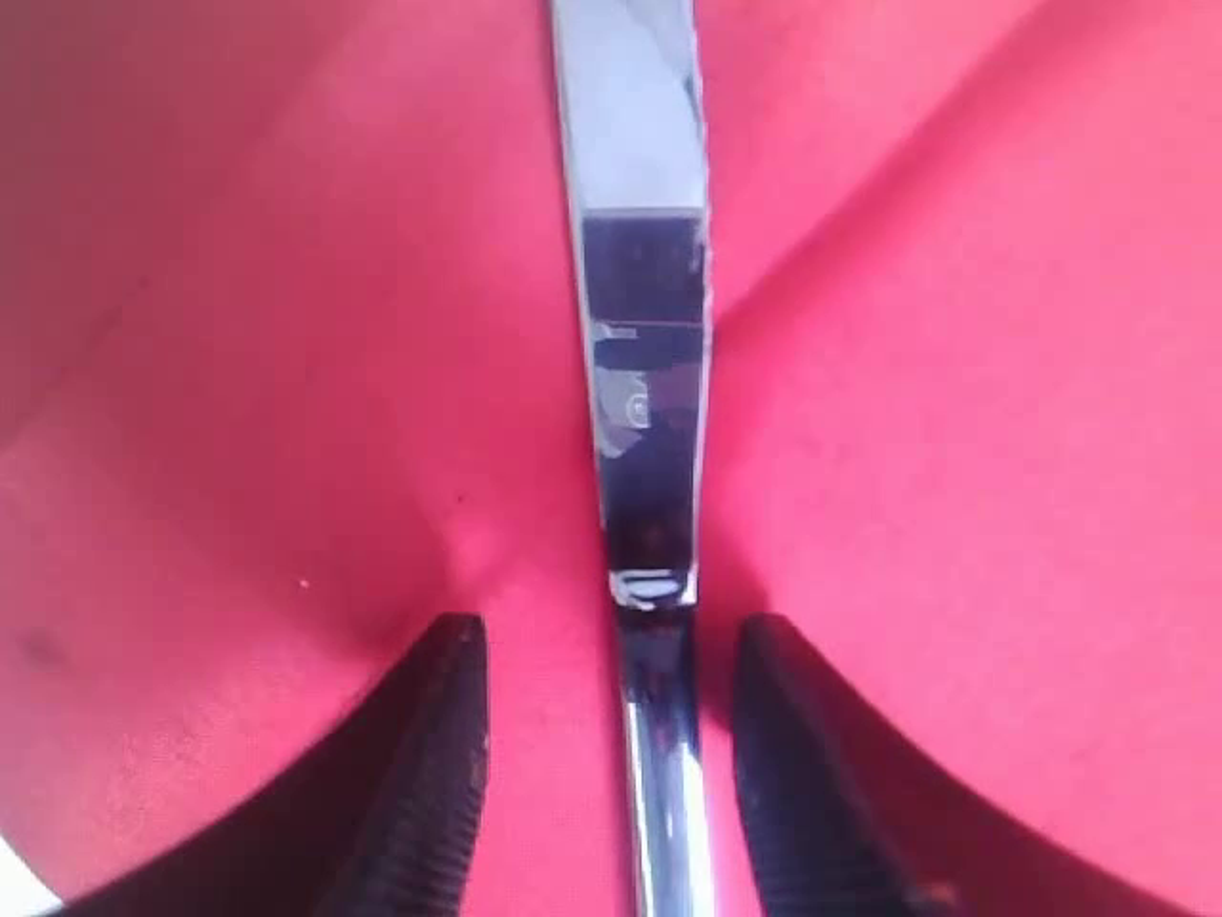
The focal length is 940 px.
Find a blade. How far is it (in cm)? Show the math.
Position in the image: (625, 52)
Opposite edges: (580, 306), (708, 296)
Size in pixels = √((708 - 580)² + (306 - 296)²) = 128 px
Physical size ≈ 1.5 cm
Distance = focal length · physical size / size in pixels = 940 · 1.5 / 128 = 11.0 cm
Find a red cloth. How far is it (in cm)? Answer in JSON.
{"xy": [294, 434], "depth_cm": 12.0}
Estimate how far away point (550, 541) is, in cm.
11.9
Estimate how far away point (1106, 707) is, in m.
0.115
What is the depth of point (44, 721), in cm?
13.2
